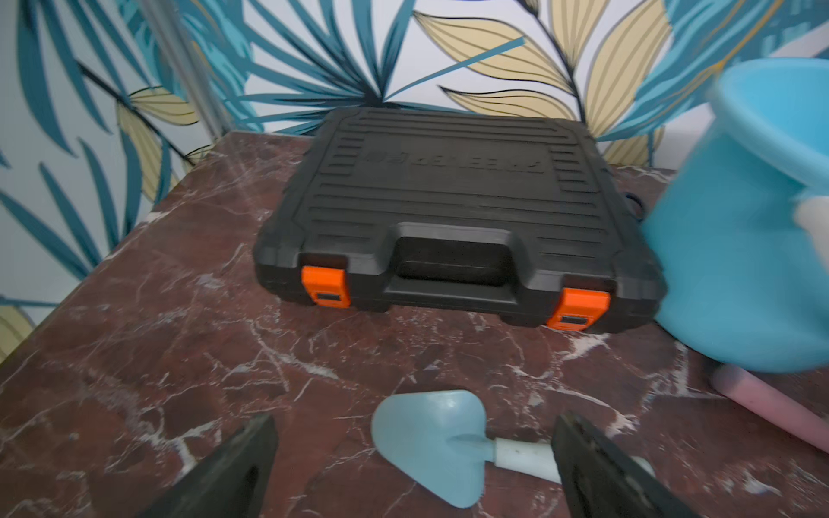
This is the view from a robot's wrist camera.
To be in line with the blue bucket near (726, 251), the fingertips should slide twenty-four centimetres right.
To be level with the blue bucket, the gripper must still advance thirteen centimetres.
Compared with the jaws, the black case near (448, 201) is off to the right.
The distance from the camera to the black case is twenty-nine centimetres.
